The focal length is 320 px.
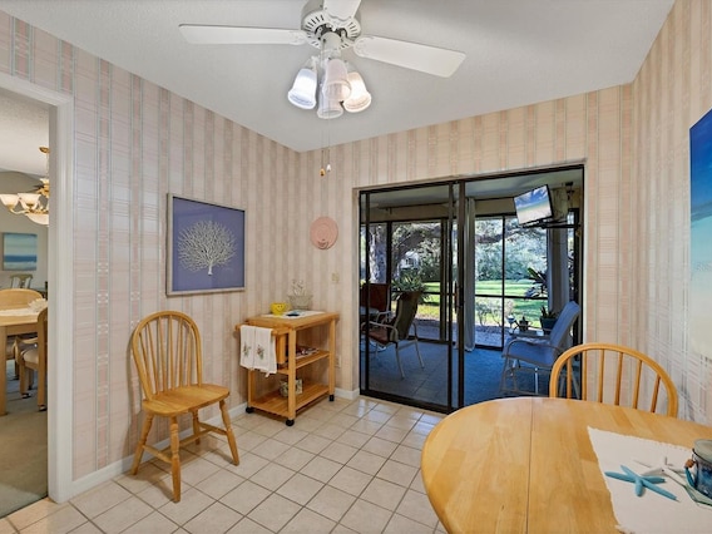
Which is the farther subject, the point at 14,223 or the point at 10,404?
the point at 14,223

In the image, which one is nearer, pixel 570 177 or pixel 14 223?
pixel 570 177

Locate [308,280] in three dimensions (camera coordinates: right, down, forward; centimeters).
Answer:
(-50, 14, 335)

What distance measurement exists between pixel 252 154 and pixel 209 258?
1.05 metres

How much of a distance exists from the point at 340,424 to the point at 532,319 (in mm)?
2012

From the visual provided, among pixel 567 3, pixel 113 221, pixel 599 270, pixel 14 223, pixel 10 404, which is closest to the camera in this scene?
pixel 567 3

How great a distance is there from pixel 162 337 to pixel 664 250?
2.89 meters

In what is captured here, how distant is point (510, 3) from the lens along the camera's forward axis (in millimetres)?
1493

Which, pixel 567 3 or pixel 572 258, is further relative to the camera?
pixel 572 258

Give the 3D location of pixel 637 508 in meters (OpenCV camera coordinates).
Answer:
(0.61, 0.52, 0.74)

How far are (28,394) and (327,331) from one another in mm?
2955

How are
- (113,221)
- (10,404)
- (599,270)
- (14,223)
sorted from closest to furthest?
(113,221) < (599,270) < (10,404) < (14,223)

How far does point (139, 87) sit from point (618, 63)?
293 centimetres

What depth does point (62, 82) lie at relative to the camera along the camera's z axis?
5.47 ft

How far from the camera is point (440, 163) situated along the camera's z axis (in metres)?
2.79

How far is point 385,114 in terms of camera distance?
8.45ft

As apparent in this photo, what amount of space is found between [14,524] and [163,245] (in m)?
1.60

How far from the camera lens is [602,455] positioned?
96 cm

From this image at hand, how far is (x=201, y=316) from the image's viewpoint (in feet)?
7.97

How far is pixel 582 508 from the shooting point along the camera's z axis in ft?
2.43

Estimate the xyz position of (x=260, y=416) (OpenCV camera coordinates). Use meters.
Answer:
(-0.84, 1.29, 2.75)

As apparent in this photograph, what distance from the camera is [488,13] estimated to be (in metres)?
1.55

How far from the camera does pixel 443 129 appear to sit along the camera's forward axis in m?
2.77
